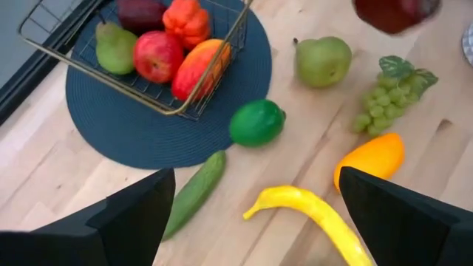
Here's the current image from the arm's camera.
The side of the gripper that the cucumber is on is the left.
The TCP, moving up or down in the tool frame to center on the cucumber, needs to go 143 millimeters down.
The forward distance from the fingertips along the approach axis to the cucumber is 201 millimeters.
